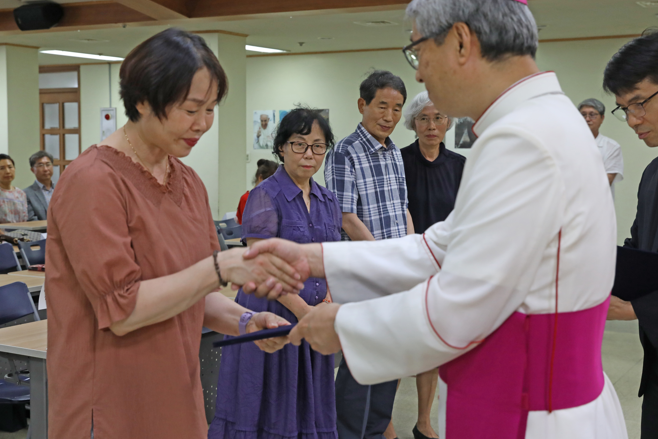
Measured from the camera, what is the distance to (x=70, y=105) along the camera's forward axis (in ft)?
45.6

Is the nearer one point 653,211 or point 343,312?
point 343,312

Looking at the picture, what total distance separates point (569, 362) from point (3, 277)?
14.1 feet

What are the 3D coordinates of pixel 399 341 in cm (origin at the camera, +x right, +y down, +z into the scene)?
(13, 22, 130)

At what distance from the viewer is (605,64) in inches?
399

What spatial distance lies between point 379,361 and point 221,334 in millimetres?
2585

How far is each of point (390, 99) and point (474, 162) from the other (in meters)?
2.63

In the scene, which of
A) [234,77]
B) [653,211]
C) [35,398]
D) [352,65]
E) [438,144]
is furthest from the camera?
[352,65]

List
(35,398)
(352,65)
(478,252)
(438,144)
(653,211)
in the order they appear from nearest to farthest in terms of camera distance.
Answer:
(478,252) < (653,211) < (35,398) < (438,144) < (352,65)

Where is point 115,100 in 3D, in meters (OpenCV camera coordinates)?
(-4.00, -2.24, 13.32)

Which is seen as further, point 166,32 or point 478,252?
point 166,32

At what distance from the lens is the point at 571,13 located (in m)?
8.65

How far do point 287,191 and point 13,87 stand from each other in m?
9.67

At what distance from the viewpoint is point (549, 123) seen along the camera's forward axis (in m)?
1.26

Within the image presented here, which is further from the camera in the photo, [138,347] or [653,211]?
[653,211]

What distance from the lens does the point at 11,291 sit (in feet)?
12.6

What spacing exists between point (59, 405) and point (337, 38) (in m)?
9.71

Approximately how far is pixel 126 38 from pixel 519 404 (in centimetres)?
1026

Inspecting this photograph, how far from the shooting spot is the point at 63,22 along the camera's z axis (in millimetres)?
9238

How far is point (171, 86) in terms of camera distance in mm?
1566

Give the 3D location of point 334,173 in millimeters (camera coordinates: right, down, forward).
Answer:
(30, -237, 3727)

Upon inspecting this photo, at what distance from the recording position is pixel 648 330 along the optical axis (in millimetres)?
2023

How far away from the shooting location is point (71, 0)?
29.4ft
